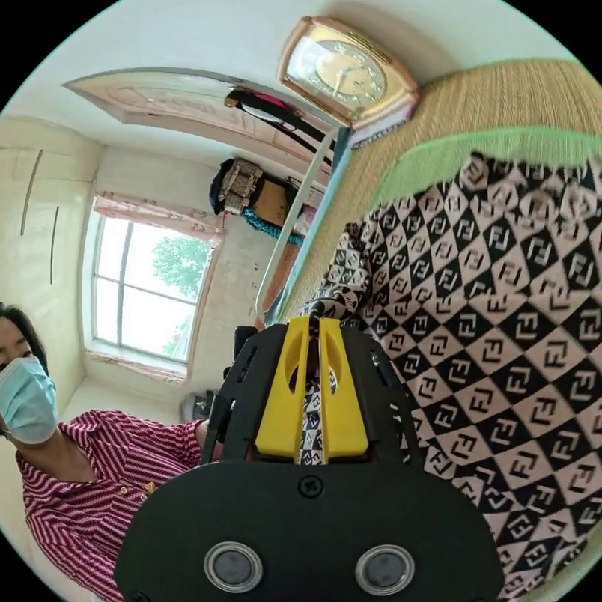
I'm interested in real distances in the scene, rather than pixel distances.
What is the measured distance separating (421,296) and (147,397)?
4.61 m

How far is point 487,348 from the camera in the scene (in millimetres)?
160

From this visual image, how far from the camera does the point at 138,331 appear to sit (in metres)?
3.08

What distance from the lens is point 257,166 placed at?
1.74 m

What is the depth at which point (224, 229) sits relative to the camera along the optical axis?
260.3 centimetres

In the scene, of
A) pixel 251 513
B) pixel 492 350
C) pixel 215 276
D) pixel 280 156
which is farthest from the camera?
pixel 215 276

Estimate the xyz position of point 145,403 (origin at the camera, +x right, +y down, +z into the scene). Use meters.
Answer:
(-3.025, 1.840, 3.088)

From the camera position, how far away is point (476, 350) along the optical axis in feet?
0.56

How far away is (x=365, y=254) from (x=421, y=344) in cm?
22.5

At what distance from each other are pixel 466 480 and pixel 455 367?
12.8cm

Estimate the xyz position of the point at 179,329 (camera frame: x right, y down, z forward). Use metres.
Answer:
(-2.090, 0.429, 3.258)

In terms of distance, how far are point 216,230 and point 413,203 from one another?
267.3cm

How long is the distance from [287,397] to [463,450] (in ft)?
0.72

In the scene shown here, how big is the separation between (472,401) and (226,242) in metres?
3.03

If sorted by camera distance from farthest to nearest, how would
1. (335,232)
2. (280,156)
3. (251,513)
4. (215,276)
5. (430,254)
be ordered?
1. (215,276)
2. (280,156)
3. (335,232)
4. (430,254)
5. (251,513)

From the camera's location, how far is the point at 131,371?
2903 millimetres

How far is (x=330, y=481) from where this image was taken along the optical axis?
0.132 feet

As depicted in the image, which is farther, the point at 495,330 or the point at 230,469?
the point at 495,330

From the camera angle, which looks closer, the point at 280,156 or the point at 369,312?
the point at 369,312

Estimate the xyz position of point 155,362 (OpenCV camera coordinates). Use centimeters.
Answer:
(-267.8, 102.7, 321.6)

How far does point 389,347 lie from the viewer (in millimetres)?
282

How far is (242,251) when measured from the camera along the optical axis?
2893mm

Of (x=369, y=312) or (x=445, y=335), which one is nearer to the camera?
(x=445, y=335)
